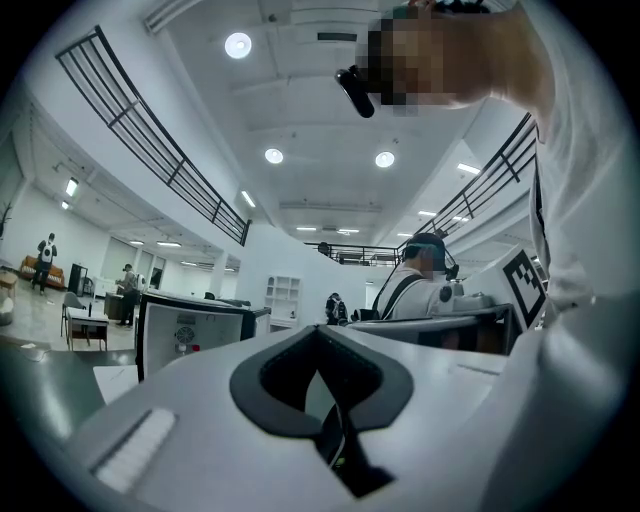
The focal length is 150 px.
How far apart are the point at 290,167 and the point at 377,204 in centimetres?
415.5

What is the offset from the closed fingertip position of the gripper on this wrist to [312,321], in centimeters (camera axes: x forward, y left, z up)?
(387.1, 7.4, -184.2)

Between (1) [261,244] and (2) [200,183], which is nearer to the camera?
(2) [200,183]

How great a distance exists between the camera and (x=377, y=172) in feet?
16.14

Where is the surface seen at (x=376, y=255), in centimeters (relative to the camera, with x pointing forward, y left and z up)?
(655.5, -277.7, -10.8)

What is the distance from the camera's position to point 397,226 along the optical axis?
7592mm

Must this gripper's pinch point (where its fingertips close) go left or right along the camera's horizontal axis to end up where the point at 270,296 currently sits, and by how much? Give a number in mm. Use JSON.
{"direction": "left", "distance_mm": 1272}

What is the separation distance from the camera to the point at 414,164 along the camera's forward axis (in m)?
4.20

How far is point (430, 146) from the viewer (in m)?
3.41

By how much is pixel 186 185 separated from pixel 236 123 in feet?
7.98

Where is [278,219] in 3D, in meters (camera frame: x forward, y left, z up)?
(7.939, 1.957, 1.813)

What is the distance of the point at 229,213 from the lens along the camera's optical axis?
170.54 inches

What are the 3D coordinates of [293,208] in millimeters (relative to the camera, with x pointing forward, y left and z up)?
(7423, 1076, 2251)

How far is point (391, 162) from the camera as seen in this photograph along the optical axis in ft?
11.72

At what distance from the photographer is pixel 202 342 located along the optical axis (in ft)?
1.90

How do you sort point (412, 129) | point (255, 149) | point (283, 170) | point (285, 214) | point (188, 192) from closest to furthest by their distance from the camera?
point (188, 192) < point (412, 129) < point (255, 149) < point (283, 170) < point (285, 214)

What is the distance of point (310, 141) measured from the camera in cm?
413.2

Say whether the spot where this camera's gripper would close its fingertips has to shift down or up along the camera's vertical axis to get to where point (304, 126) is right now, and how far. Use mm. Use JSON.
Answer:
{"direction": "up", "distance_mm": 3763}

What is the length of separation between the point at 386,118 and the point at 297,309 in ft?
19.29

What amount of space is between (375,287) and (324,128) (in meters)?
6.54

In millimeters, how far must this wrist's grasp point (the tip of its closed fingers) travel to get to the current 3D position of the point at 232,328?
690

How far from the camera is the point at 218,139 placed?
3079 millimetres

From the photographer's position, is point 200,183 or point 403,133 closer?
point 200,183

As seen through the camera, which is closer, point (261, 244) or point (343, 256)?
point (261, 244)

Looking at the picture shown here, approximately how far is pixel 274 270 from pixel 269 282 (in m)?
0.40

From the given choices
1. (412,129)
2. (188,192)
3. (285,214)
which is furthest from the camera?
(285,214)

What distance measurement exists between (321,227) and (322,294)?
5.33m
